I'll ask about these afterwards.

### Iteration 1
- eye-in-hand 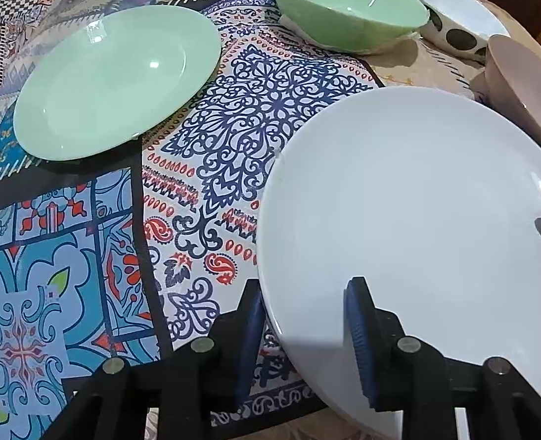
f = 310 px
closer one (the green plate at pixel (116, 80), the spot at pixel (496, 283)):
The spot at pixel (496, 283)
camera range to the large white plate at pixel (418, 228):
13.6 centimetres
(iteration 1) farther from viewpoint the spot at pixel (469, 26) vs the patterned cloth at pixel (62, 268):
The spot at pixel (469, 26)
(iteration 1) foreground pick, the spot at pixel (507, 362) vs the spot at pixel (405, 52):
The spot at pixel (507, 362)

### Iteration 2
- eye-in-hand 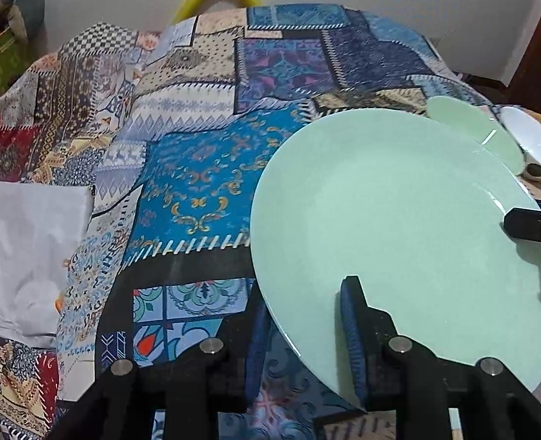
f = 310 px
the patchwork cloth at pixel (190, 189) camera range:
28.7 centimetres

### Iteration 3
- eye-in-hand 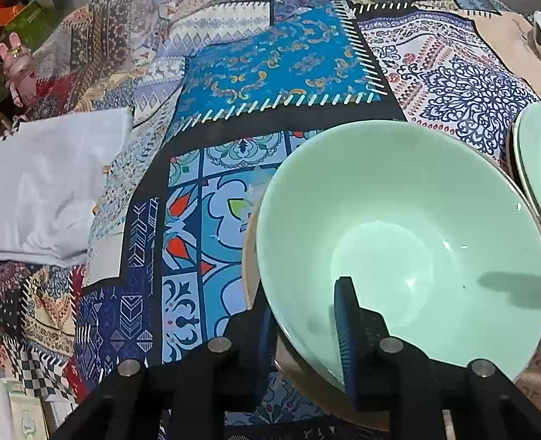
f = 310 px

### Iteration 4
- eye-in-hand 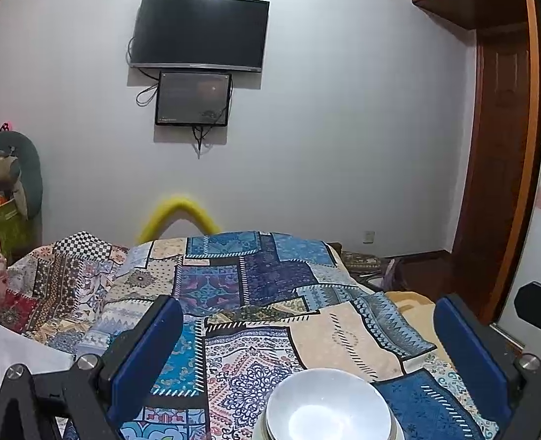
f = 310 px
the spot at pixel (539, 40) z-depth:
78.8 centimetres
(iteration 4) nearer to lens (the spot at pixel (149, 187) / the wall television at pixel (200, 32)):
The wall television at pixel (200, 32)
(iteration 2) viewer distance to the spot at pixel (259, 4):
119.9 centimetres
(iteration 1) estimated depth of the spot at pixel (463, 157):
14.9 centimetres
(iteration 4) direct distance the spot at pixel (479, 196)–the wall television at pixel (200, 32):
224.4 centimetres
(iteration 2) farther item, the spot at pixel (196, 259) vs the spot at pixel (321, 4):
The spot at pixel (321, 4)
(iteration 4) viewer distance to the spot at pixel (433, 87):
188.7 centimetres
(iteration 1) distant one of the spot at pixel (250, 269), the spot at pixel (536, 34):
The spot at pixel (536, 34)
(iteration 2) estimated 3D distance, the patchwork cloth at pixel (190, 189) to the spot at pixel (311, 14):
63.5 centimetres
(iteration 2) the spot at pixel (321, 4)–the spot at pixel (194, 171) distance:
67.0 centimetres
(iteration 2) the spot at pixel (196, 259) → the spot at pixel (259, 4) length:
143.0 centimetres
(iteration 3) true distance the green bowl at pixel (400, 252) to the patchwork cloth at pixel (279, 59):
21.8 centimetres
